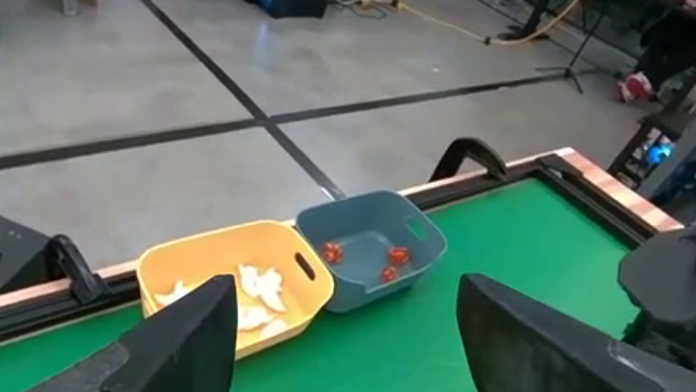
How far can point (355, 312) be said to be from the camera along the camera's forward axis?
0.510 metres

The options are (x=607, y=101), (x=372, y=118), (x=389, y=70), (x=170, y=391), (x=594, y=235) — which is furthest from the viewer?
(x=607, y=101)

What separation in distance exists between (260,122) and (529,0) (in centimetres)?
370.3

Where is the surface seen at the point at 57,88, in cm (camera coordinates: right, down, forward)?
(-115.2, -42.6, 193.2)

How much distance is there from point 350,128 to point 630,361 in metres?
2.315

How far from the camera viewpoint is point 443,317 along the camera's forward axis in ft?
1.787

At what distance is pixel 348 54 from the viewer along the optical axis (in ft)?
9.933

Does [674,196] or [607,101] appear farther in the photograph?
[607,101]

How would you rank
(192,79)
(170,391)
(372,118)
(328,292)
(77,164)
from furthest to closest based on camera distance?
(372,118) > (192,79) > (77,164) > (328,292) > (170,391)

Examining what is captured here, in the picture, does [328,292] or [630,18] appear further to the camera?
[630,18]

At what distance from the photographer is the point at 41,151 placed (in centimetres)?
163.8

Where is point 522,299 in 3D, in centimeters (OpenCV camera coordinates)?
(3.0, 1.8, 9.3)

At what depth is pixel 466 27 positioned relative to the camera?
413.8 centimetres

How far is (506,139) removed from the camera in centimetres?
276.7

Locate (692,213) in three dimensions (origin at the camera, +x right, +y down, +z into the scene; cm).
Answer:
(155.1, 8.1, 244.4)

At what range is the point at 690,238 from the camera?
366mm

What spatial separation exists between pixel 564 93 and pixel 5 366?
377.3 centimetres

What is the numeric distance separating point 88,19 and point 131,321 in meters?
2.480

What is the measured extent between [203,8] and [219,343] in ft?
10.318

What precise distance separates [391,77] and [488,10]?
224.8cm

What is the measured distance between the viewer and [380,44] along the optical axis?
10.809 ft

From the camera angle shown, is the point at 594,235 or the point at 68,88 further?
the point at 68,88

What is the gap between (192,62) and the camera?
240.0cm
